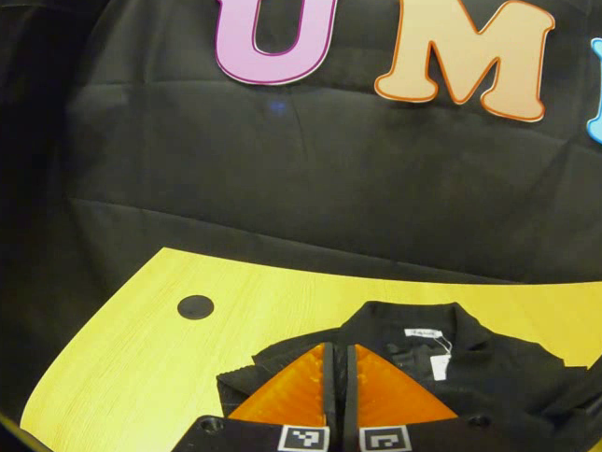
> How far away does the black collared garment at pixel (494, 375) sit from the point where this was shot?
Maybe 24.4 cm.
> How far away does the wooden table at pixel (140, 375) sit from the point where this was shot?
Maybe 24.7 cm.
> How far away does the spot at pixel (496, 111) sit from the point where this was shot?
Maybe 40.9 cm.
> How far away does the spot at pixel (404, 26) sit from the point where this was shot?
Maybe 38.1 cm.
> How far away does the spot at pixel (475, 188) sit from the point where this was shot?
Maybe 47.8 cm.
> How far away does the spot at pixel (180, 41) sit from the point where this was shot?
Maybe 50.2 cm.
